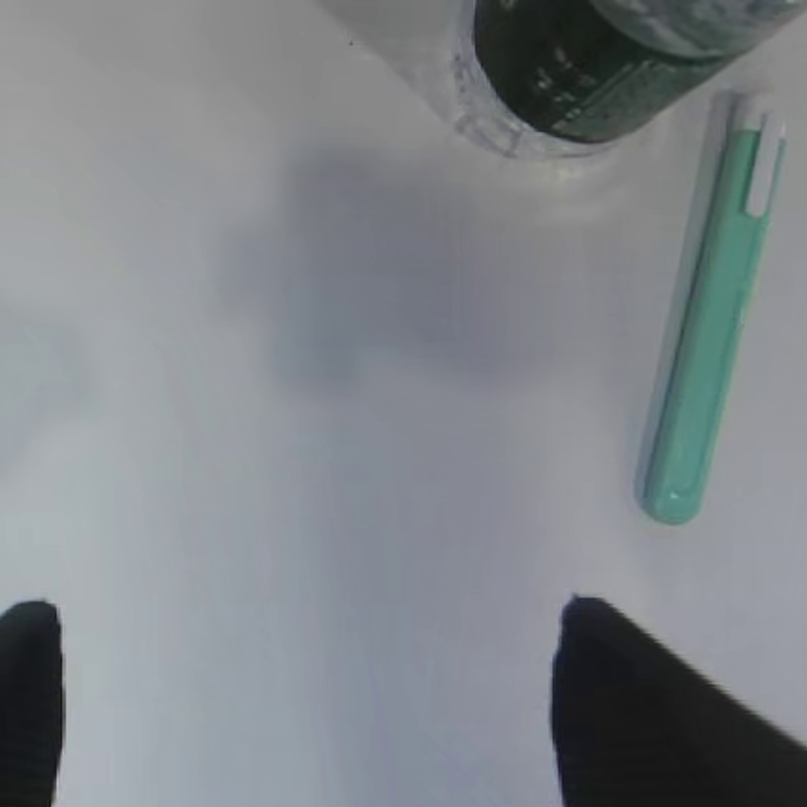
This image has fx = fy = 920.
The estimated length of the green pen is 12 cm.
